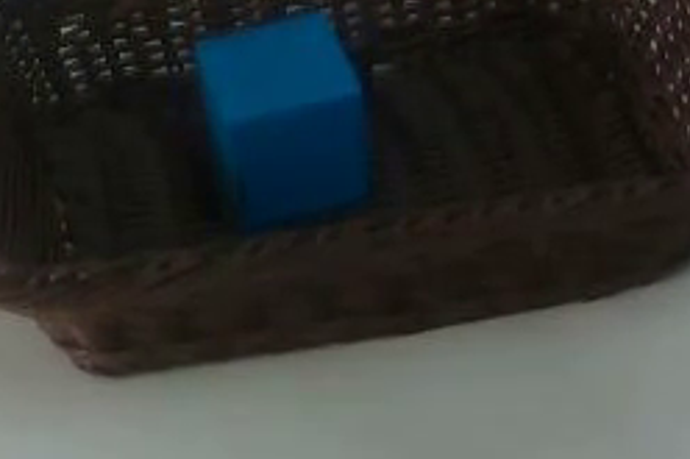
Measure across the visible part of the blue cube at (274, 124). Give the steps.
Physical span ≈ 5.5 cm
Edges: (211, 138), (366, 105)
Apparent span = √((366 − 211)² + (138 − 105)²) = 158 px
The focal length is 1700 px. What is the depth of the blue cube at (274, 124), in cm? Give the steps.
Depth = focal length × physical span ÷ apparent span = 1700 × 5.5 ÷ 158 = 59.2 cm
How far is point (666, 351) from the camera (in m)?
0.583
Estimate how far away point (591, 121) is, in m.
0.646
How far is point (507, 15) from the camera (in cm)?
67.8
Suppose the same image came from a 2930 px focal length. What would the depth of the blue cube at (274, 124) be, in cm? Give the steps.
Depth = focal length × physical span ÷ apparent span = 2930 × 5.5 ÷ 158 = 102.0 cm
